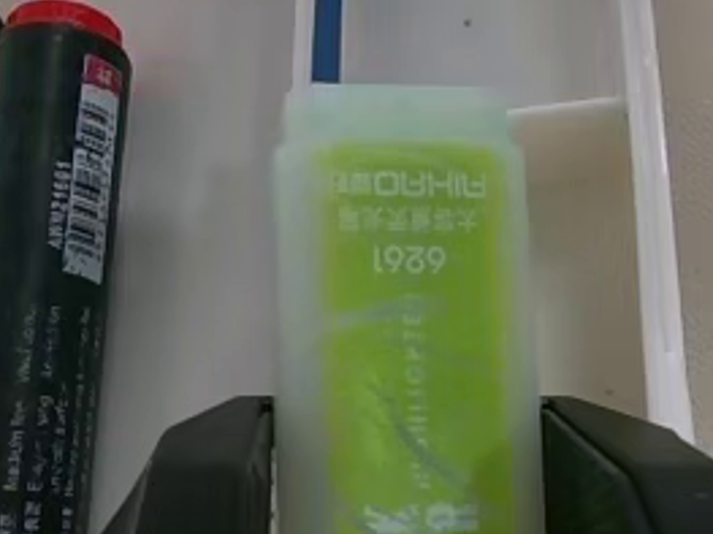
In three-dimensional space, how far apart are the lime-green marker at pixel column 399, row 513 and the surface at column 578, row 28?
85 millimeters
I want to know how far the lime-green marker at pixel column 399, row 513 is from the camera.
90 millimeters
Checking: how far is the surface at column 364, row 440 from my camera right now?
93 millimeters
